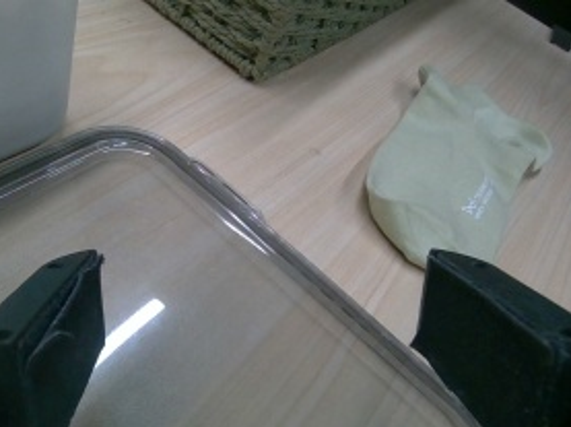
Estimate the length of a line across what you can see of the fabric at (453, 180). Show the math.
Actual size ≈ 7.8 cm
Endpoints: (385, 143), (508, 210)
Apparent size = √((508 − 385)² + (210 − 143)²) = 140 px
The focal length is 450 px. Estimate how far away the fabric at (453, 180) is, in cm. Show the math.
Depth = focal length × actual size / apparent size = 450 × 7.8 / 140 = 25.1 cm
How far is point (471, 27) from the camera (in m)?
0.382
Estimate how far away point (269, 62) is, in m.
0.238
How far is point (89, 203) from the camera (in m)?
0.170
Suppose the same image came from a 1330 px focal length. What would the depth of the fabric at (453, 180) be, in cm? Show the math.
Depth = focal length × actual size / apparent size = 1330 × 7.8 / 140 = 74.1 cm
